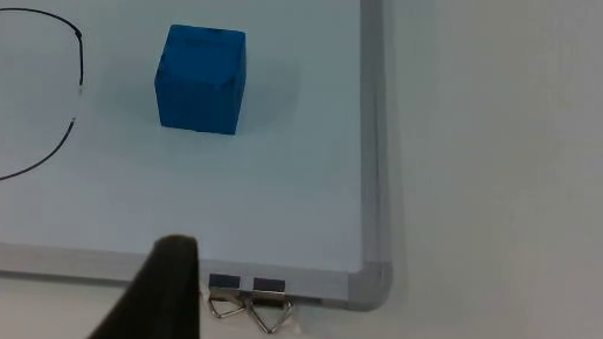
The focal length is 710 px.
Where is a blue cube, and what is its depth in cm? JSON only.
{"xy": [200, 80], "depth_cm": 42.6}
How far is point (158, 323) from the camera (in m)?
0.088
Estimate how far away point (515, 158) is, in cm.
44.8
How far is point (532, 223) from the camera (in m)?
0.419
